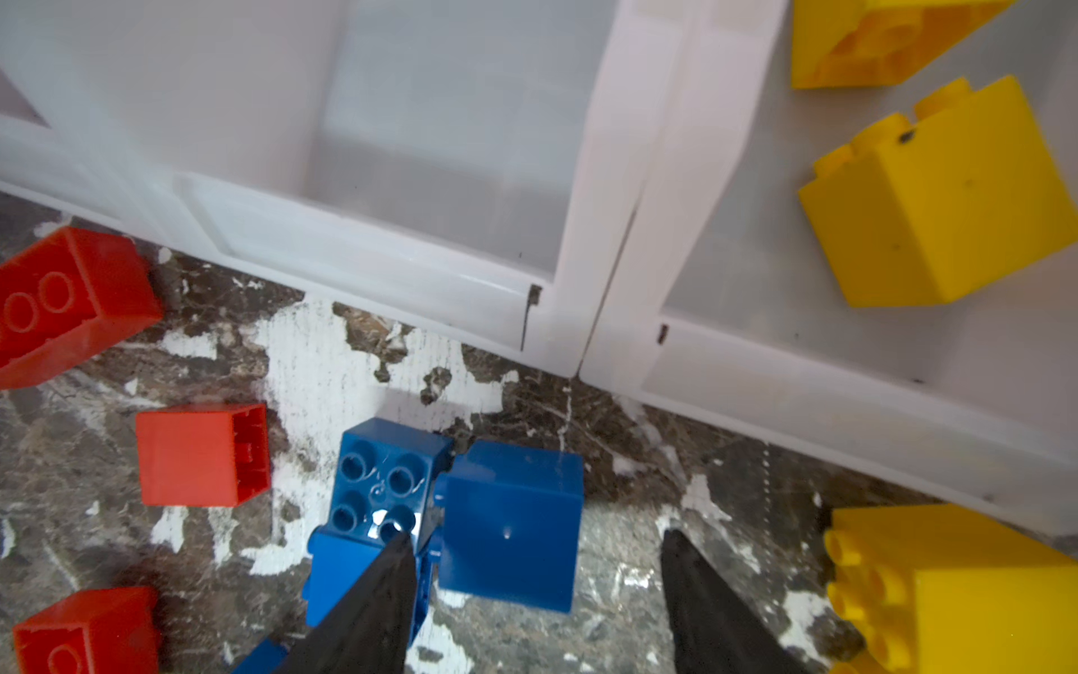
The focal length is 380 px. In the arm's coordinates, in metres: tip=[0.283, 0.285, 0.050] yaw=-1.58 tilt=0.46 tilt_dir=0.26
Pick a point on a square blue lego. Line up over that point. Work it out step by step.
Square blue lego: at (511, 492)
Spot straight below the gripper: (536, 534)
Offset right in the image ~ -0.007 m
Offset up in the image ~ 0.011 m
Image right, in the arm's axes = (cos(yaw), sin(yaw)) = (cos(-1.58), sin(-1.58)) = (-0.009, -1.000)
Image up, in the arm's axes = (-sin(yaw), cos(yaw)) = (1.000, -0.009)
Move = offset right * image right + offset up * image up = -0.007 * (-0.009, -1.000) + 0.011 * (1.000, -0.009) = (0.011, 0.007) m
Goal = tip + move = (0.283, 0.285) + (0.011, 0.007) = (0.294, 0.292) m
Length of the move = sqrt(0.011**2 + 0.007**2) = 0.013 m
Already lined up (within 0.02 m)? 0.013 < 0.02, so yes
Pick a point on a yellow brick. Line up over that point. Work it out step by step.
Yellow brick: at (862, 43)
Spot straight below the gripper: (536, 534)
Offset right in the image ~ 0.084 m
Offset up in the image ~ 0.122 m
Image right, in the arm's axes = (cos(yaw), sin(yaw)) = (cos(-1.58), sin(-1.58)) = (-0.009, -1.000)
Image up, in the arm's axes = (-sin(yaw), cos(yaw)) = (1.000, -0.009)
Move = offset right * image right + offset up * image up = 0.084 * (-0.009, -1.000) + 0.122 * (1.000, -0.009) = (0.121, -0.085) m
Goal = tip + move = (0.283, 0.285) + (0.121, -0.085) = (0.404, 0.200) m
Length of the move = sqrt(0.121**2 + (-0.085)**2) = 0.148 m
Already lined up (within 0.02 m)? 0.148 >= 0.02, so no
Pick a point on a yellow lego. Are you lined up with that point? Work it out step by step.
Yellow lego: at (937, 204)
Spot straight below the gripper: (536, 534)
Offset right in the image ~ 0.093 m
Offset up in the image ~ 0.080 m
Image right, in the arm's axes = (cos(yaw), sin(yaw)) = (cos(-1.58), sin(-1.58)) = (-0.009, -1.000)
Image up, in the arm's axes = (-sin(yaw), cos(yaw)) = (1.000, -0.009)
Move = offset right * image right + offset up * image up = 0.093 * (-0.009, -1.000) + 0.080 * (1.000, -0.009) = (0.079, -0.094) m
Goal = tip + move = (0.283, 0.285) + (0.079, -0.094) = (0.362, 0.191) m
Length of the move = sqrt(0.079**2 + (-0.094)**2) = 0.123 m
Lined up (within 0.02 m)? 0.123 >= 0.02, so no
